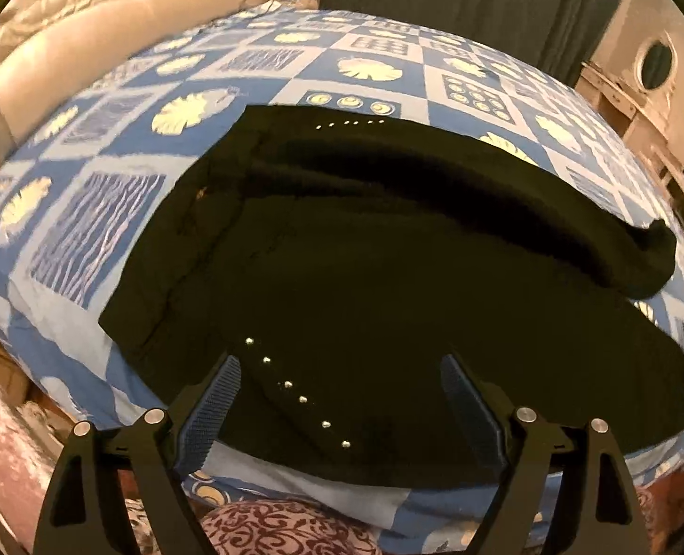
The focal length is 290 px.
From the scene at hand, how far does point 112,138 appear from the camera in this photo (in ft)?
0.97

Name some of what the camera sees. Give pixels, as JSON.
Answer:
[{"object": "maroon patterned cloth", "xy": [288, 543]}]

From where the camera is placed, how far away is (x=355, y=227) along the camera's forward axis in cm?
21.8

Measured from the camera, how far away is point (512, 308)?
19.6cm

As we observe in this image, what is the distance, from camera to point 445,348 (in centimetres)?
17.4

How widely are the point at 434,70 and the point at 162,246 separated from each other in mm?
647

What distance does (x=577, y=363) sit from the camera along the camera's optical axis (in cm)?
17.7

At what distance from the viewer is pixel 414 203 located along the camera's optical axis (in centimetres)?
23.8

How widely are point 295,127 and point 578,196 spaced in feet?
1.26

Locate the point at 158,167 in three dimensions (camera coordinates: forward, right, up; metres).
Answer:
(0.261, -0.206, 0.125)

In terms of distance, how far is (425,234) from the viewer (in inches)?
8.73

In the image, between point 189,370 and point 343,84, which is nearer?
point 189,370

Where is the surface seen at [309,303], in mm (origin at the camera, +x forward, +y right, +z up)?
(180, -20, -16)

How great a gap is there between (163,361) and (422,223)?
0.21 meters

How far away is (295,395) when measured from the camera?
15.0cm

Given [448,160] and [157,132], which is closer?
[448,160]

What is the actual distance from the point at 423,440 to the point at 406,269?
116mm

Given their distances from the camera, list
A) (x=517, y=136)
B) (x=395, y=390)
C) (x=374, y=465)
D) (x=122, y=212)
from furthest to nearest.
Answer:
1. (x=517, y=136)
2. (x=122, y=212)
3. (x=395, y=390)
4. (x=374, y=465)
